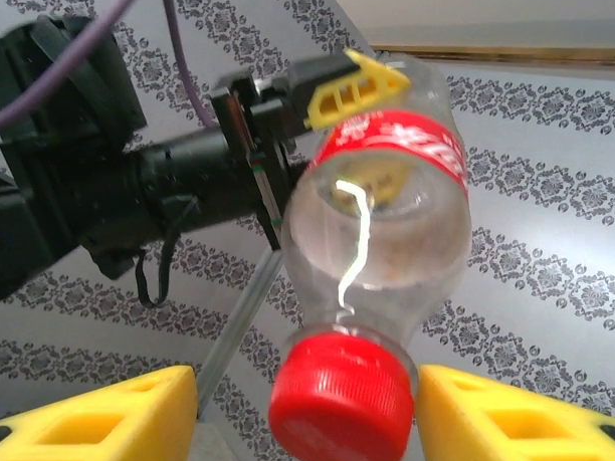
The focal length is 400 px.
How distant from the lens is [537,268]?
1.957ft

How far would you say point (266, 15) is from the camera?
715 millimetres

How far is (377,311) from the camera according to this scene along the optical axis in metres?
0.097

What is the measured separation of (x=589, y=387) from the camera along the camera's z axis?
51.2 cm

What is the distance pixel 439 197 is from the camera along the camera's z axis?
12.2 centimetres

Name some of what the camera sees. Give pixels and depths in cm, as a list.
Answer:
- red label (392,131): 14.0 cm

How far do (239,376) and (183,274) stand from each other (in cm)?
27.8

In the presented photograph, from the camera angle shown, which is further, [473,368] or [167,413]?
[473,368]

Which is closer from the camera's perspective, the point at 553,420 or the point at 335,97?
the point at 553,420

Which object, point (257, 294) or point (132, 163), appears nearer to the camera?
point (132, 163)

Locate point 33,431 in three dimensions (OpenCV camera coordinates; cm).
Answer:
(-4.4, 3.2, 6.2)

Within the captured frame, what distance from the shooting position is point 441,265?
115mm

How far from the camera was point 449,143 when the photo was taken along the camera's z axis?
14.8 cm

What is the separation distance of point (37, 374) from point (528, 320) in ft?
2.684

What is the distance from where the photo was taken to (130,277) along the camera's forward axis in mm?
728

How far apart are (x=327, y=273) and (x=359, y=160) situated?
42 millimetres

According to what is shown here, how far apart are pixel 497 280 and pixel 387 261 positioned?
0.593m

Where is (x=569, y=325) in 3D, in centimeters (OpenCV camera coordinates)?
(36.5, 13.3, 54.7)
